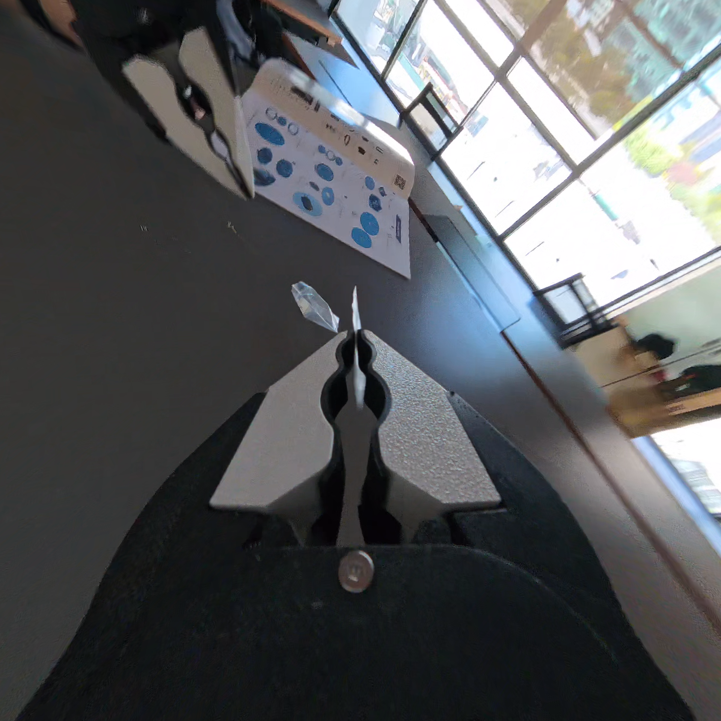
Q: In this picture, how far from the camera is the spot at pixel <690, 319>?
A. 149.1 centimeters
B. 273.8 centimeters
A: B. 273.8 centimeters
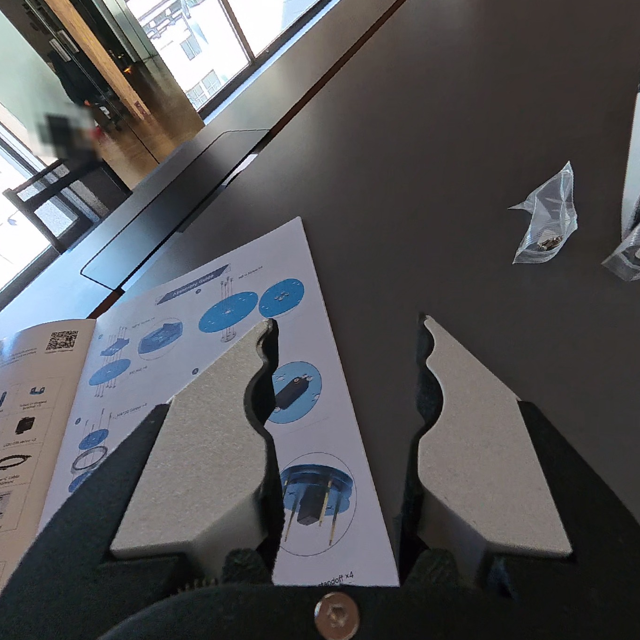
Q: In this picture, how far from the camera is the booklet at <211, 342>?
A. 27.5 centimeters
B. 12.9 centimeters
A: A. 27.5 centimeters
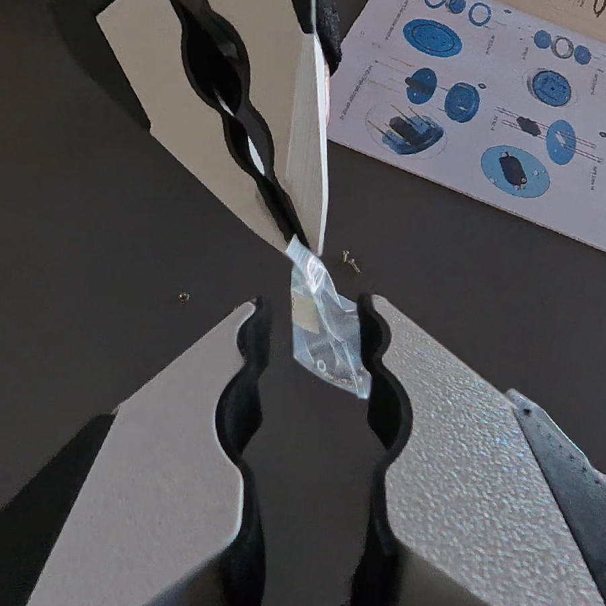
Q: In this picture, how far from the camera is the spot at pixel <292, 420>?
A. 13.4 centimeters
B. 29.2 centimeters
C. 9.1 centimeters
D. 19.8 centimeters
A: D. 19.8 centimeters
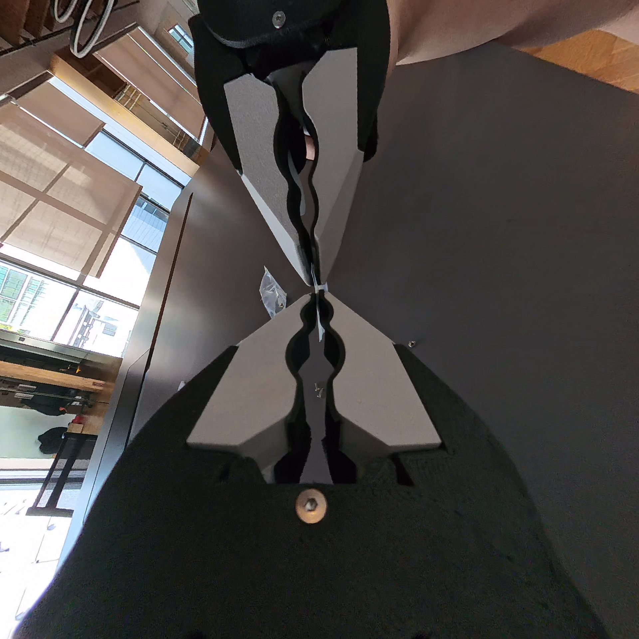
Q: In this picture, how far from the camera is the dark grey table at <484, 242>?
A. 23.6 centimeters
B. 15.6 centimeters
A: B. 15.6 centimeters
